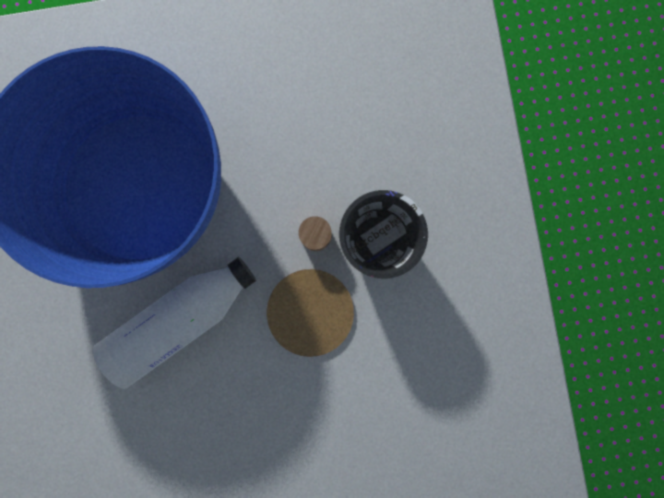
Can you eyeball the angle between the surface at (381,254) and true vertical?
About 90°
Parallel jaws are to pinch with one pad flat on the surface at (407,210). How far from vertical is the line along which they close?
About 82°
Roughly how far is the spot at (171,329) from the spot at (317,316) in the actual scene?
About 14.2 cm
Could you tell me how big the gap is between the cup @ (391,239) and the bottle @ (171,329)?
About 9.2 cm
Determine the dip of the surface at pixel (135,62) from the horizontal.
About 85°
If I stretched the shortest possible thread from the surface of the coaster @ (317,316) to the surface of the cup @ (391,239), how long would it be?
About 2.8 cm
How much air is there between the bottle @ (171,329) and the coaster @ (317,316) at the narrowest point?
About 2.3 cm
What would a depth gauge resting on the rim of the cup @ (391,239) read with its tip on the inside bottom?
About 6.6 cm
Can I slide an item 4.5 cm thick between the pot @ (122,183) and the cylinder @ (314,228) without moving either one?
Yes
